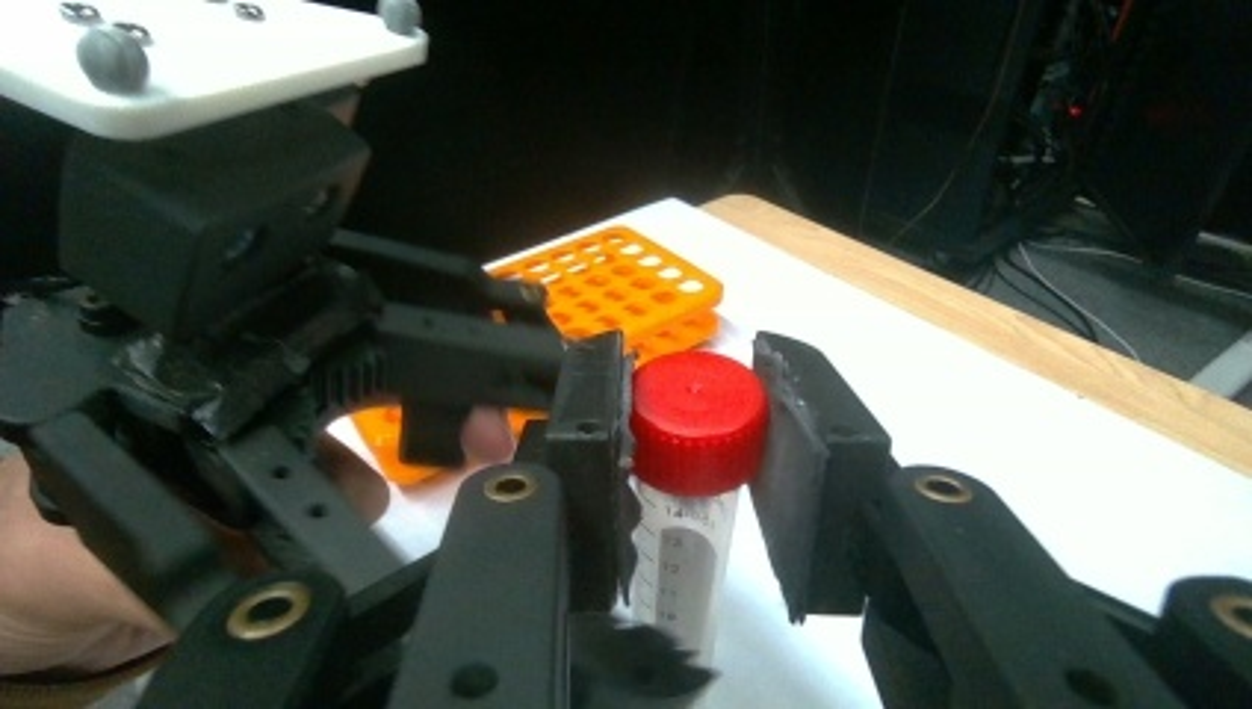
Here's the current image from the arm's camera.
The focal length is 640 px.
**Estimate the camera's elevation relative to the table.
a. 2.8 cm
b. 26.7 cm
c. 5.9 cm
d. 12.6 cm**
b

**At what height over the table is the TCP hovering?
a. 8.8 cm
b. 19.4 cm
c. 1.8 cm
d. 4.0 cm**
b

